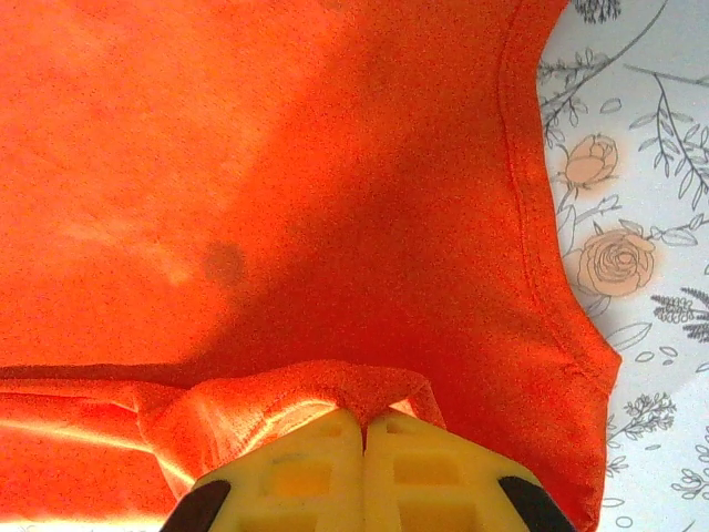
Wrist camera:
pixel (300, 439)-to-pixel (229, 307) depth gap: 12.0 cm
distance between pixel (625, 165) and pixel (660, 471): 12.7 cm
pixel (85, 27) depth from viewpoint: 17.5 cm
camera depth of pixel (660, 471): 17.7 cm
distance between pixel (229, 307) and pixel (306, 201): 6.1 cm
measured depth of pixel (657, 191): 15.5 cm
pixel (306, 201) depth (from camera): 17.8 cm
depth of pixel (625, 165): 15.5 cm
